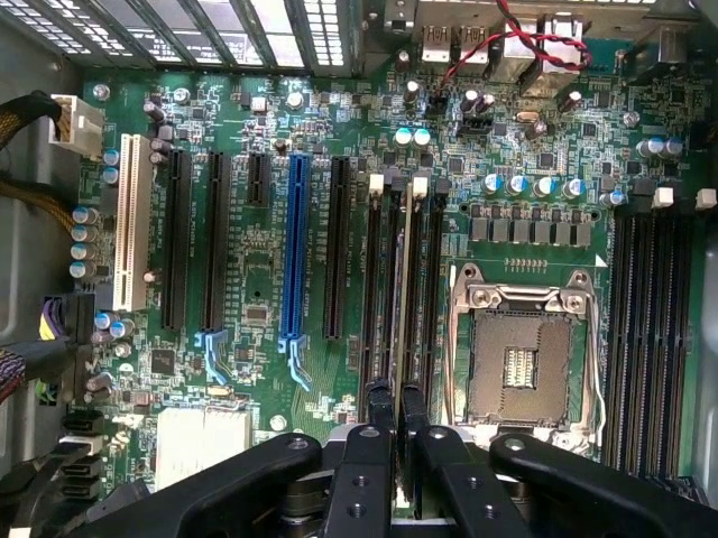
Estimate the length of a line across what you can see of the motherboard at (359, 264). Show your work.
Actual span ≈ 27.5 cm
Endpoints: (77, 282), (616, 249)
Apparent span = sqrt((616 - 77)^2 + (282 - 249)^2) = 540 px
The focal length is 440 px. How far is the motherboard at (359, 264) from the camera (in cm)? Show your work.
Depth = focal length * actual span / apparent span = 440 * 27.5 / 540 = 22.4 cm
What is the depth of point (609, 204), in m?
0.218
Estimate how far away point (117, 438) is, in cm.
22.6
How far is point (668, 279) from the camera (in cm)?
21.7
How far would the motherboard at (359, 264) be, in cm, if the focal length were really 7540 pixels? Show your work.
Depth = focal length * actual span / apparent span = 7540 * 27.5 / 540 = 384.0 cm
